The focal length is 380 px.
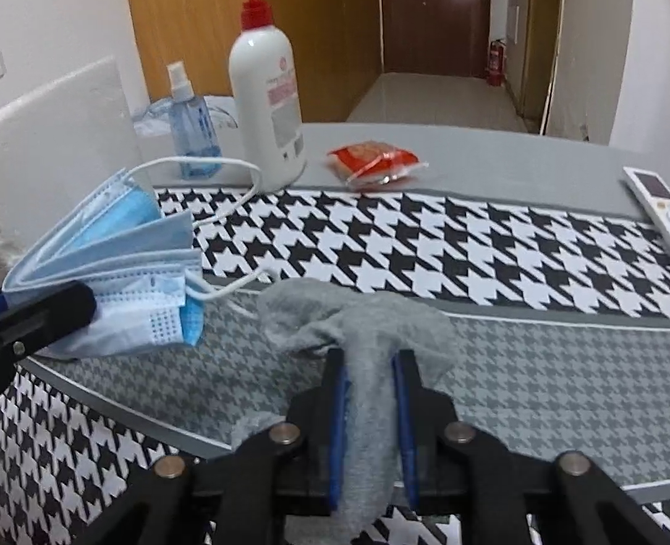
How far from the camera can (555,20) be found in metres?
1.73

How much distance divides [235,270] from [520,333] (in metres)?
0.20

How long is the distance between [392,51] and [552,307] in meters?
3.75

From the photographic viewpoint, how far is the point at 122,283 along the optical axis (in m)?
0.14

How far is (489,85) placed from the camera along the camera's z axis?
2.96 m

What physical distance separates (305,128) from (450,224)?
255mm

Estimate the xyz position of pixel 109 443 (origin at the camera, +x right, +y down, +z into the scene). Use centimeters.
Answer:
(-13.0, 9.6, 17.1)

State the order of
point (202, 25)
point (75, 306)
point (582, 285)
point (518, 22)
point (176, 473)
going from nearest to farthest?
point (176, 473) → point (75, 306) → point (582, 285) → point (202, 25) → point (518, 22)

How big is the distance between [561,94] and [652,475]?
6.139ft

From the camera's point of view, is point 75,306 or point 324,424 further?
point 75,306

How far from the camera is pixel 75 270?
5.07 inches

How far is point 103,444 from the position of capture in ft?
0.56

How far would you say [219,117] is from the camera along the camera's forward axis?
4.111 ft

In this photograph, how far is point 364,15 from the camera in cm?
256.1

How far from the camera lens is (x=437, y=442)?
0.252 ft

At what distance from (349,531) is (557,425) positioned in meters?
0.12

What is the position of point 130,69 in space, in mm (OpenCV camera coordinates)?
(-900, -849, 1279)

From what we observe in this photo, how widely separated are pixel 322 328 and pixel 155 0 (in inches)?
65.36

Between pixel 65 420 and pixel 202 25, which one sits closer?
pixel 65 420

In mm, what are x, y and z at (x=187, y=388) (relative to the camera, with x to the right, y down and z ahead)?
(-85, 66, 197)

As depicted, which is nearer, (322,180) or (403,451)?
(403,451)

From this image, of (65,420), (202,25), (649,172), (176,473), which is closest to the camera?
(176,473)

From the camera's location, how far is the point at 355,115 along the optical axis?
2525mm
